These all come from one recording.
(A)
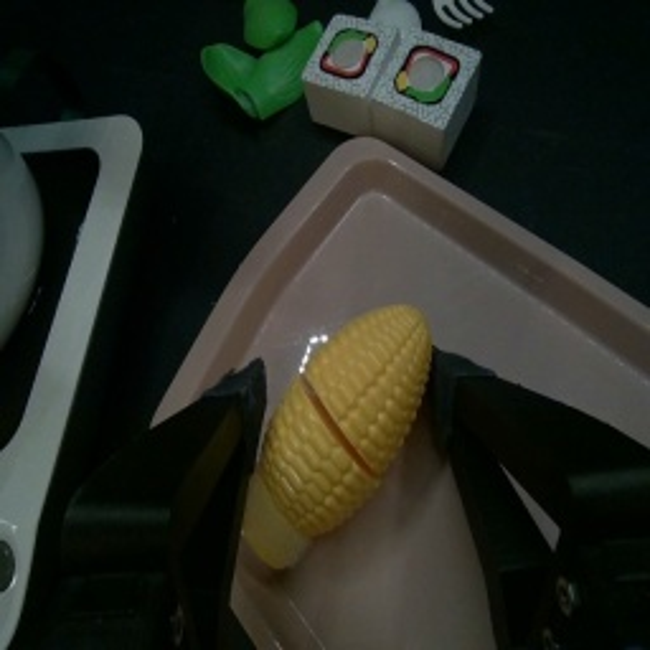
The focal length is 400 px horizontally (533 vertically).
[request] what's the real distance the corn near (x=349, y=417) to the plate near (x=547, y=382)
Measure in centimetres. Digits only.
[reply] 7.6
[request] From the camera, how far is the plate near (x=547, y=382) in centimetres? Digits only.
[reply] 13.9
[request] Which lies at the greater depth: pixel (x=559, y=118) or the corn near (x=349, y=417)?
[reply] pixel (x=559, y=118)
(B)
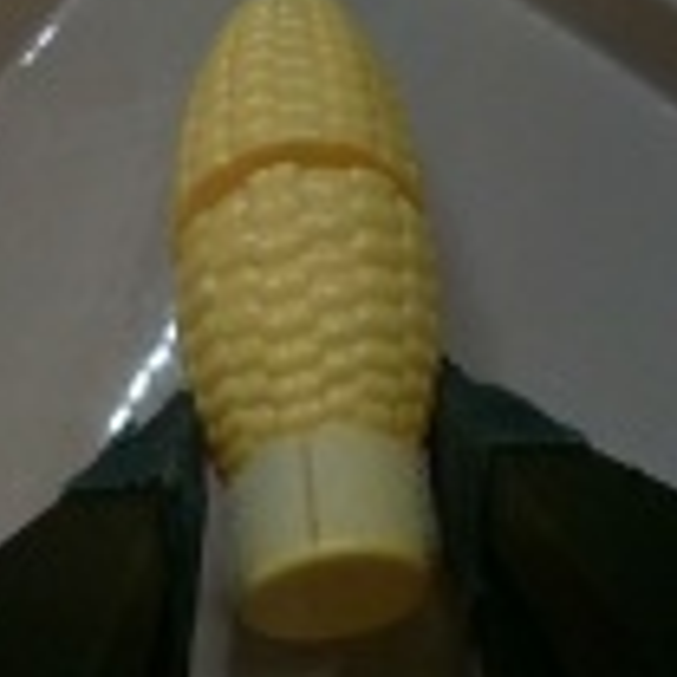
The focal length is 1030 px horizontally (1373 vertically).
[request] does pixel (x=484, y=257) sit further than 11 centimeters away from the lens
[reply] Yes
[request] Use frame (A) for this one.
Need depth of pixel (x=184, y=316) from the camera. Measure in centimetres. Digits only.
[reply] 17.8
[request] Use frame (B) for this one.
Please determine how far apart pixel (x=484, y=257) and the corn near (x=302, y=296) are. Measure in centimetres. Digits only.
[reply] 4.6
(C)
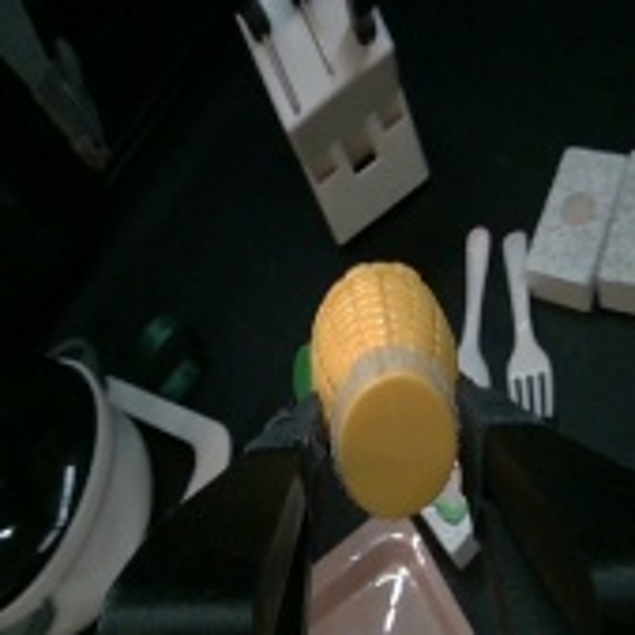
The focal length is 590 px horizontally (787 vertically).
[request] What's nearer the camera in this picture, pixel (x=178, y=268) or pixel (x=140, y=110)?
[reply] pixel (x=178, y=268)
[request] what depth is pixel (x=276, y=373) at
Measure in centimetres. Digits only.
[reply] 39.2
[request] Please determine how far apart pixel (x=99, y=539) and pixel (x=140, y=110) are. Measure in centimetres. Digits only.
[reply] 40.7
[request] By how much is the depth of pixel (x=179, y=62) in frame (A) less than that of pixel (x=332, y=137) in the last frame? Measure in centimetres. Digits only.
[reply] 11.9
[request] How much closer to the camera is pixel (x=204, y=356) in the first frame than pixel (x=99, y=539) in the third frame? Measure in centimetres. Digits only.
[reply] 16.3
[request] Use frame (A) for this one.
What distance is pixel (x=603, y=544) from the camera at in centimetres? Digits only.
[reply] 7.2
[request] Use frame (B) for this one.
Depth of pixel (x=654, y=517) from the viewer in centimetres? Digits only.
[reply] 10.0
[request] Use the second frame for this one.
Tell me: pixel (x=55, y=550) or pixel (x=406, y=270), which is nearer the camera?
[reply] pixel (x=55, y=550)
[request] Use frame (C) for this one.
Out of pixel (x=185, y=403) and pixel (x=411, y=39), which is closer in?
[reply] pixel (x=185, y=403)
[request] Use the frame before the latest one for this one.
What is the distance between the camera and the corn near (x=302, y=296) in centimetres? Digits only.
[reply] 12.9
